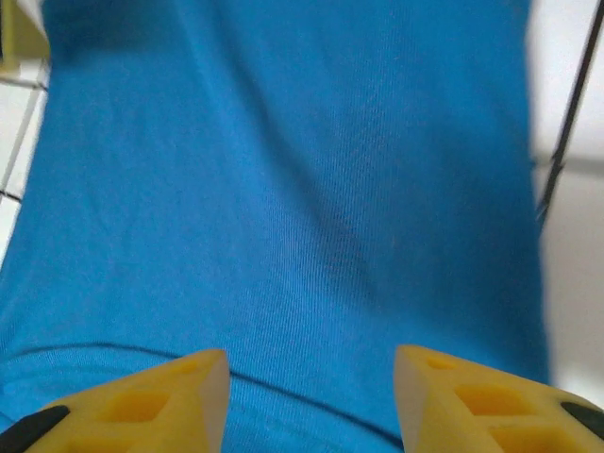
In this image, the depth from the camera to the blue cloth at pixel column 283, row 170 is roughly 0.202 m.
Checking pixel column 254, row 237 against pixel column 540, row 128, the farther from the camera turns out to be pixel column 254, row 237.
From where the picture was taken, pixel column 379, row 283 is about 0.173 m away.
